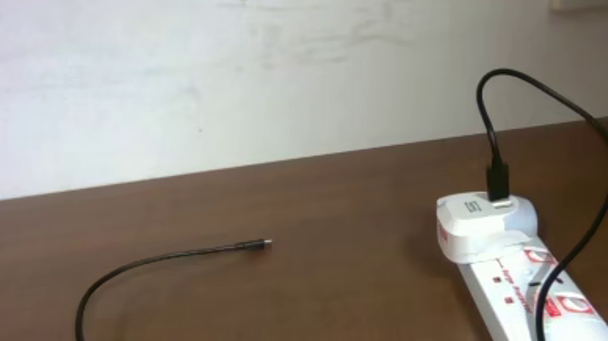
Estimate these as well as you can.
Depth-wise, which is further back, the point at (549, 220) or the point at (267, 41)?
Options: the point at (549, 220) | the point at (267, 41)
the point at (267, 41)
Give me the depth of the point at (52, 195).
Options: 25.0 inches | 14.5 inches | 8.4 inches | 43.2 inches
25.0 inches
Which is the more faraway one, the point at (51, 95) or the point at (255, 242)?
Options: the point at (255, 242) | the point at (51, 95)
the point at (51, 95)
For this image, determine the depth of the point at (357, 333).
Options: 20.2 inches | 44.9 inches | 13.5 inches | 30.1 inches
13.5 inches
